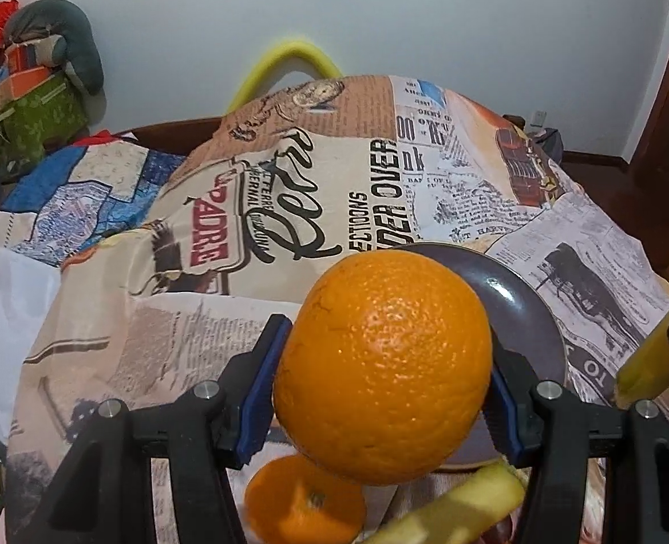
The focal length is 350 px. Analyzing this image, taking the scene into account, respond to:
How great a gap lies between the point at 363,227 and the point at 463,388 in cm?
30.6

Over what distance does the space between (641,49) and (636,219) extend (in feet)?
3.412

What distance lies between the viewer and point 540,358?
23.7 centimetres

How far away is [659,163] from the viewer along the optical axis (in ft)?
4.452

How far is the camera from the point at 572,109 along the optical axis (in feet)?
4.775

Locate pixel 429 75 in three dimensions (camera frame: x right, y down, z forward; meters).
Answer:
(0.400, -0.855, 1.323)

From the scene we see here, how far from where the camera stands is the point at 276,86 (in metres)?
1.294

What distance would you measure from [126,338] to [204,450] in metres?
0.263

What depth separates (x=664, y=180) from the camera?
1.332 m

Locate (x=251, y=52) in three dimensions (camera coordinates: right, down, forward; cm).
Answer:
(-36.1, -85.8, 118.5)

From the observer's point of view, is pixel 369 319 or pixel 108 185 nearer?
pixel 369 319

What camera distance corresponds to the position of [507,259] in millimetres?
321

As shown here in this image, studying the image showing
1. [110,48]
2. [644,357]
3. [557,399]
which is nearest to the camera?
[557,399]

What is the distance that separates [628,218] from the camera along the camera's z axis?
4.542 feet

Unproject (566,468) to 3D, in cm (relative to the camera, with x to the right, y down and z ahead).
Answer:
(4.1, 3.9, 4.8)

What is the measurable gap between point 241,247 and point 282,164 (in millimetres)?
163

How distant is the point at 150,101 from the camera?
4.150 feet

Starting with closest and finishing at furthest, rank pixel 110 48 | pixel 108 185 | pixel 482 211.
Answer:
pixel 482 211 → pixel 108 185 → pixel 110 48

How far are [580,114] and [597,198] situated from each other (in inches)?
19.90

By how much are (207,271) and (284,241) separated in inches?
3.40

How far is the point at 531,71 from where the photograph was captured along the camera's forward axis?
1.297m

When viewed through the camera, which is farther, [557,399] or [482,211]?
[482,211]

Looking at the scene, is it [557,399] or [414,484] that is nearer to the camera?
[557,399]
